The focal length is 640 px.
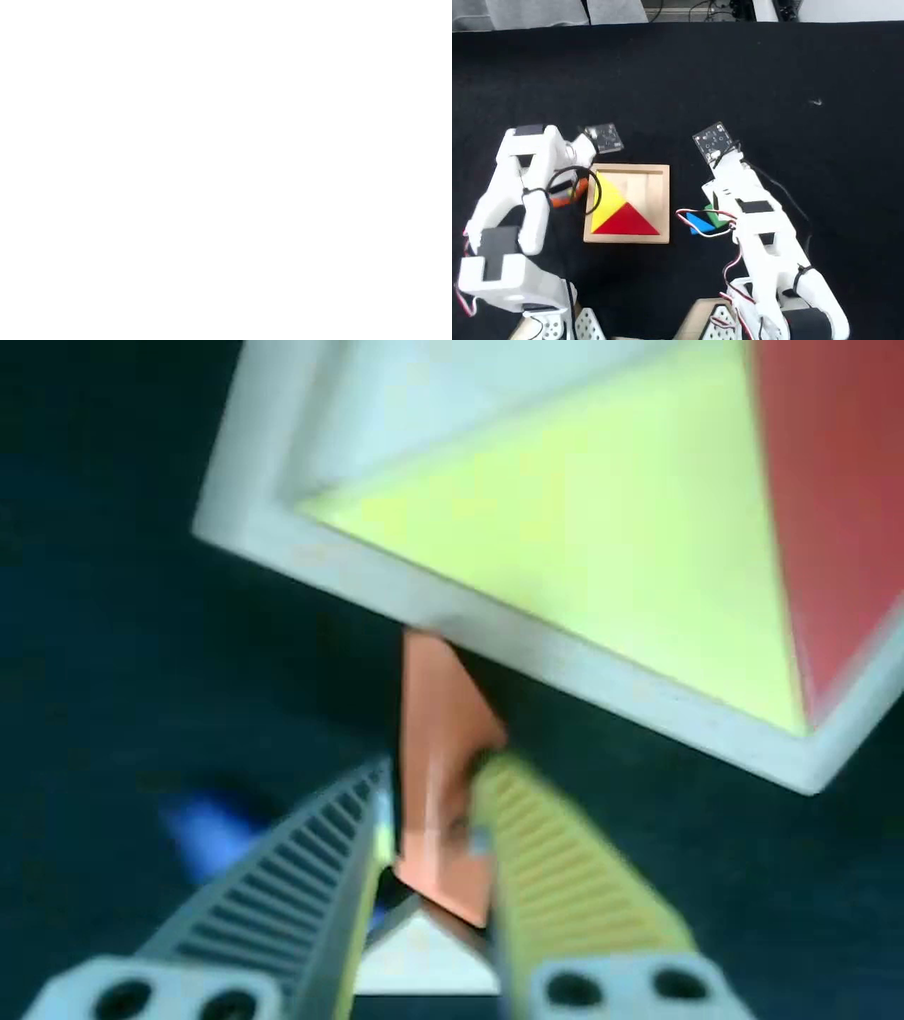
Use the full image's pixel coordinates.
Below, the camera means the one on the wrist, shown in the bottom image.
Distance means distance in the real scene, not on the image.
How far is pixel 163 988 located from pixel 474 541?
77 mm

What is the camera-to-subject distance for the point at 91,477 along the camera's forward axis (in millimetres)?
105

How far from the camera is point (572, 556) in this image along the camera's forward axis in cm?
10.9

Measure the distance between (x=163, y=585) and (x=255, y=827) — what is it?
2.04 inches

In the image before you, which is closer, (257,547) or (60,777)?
(257,547)

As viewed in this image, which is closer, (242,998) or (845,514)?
(242,998)

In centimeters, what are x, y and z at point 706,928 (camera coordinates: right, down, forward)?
(6.2, 5.9, 14.8)

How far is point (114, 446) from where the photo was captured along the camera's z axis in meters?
0.103

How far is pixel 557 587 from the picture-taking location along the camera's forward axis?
111 millimetres

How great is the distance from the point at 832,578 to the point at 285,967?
0.106m

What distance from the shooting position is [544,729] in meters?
0.126

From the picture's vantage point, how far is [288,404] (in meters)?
0.097

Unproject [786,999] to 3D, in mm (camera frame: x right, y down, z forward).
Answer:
(86, 81, 159)

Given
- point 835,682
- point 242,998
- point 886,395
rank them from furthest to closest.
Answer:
1. point 835,682
2. point 886,395
3. point 242,998

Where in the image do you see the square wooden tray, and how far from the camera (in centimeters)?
[467,616], 11.3 centimeters

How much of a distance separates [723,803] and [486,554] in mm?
74

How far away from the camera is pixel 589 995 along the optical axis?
7.3 cm

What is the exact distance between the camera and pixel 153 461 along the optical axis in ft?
0.341
